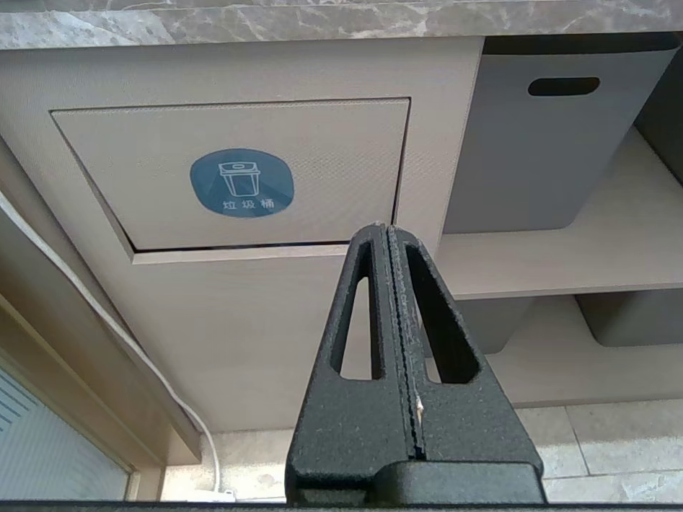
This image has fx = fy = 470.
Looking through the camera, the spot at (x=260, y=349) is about 71 centimeters away.
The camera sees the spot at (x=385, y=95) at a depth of 40 centimeters.
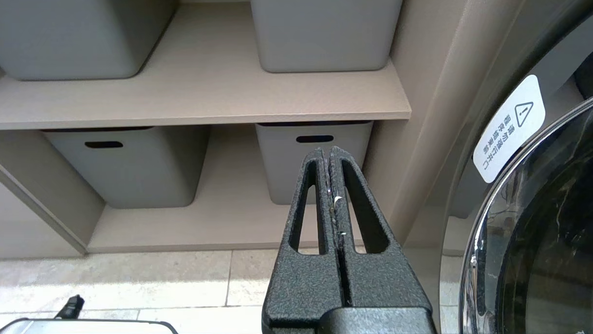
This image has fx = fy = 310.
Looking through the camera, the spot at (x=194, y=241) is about 80 centimeters away.
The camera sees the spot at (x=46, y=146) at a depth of 65 centimeters.
